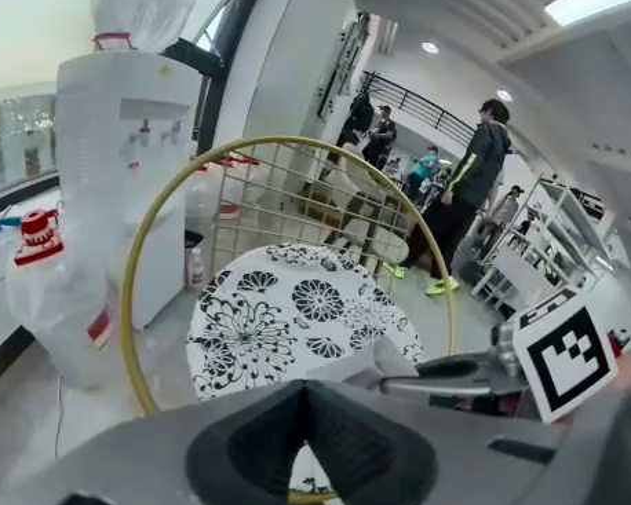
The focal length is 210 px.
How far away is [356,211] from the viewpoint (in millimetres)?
888

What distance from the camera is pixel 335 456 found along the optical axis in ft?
0.222

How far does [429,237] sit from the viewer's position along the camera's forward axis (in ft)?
1.415

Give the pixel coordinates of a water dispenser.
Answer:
(123, 160)

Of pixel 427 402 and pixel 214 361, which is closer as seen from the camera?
pixel 427 402

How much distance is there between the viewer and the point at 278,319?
0.320 m

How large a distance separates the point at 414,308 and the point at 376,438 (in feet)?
5.797

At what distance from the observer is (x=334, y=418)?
7.2 cm

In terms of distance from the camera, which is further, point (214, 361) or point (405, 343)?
point (405, 343)

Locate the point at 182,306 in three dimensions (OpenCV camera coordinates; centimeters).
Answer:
(-56.3, 21.6, 76.7)

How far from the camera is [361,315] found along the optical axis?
398 mm

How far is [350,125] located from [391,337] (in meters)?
3.086

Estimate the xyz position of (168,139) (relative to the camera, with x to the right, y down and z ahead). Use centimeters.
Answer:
(-38.9, -32.0, 46.9)

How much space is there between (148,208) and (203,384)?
527mm

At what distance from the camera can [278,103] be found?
50.95 inches

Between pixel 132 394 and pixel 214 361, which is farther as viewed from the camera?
pixel 132 394

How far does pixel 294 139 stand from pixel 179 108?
0.397 m

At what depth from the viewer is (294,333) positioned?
0.319m
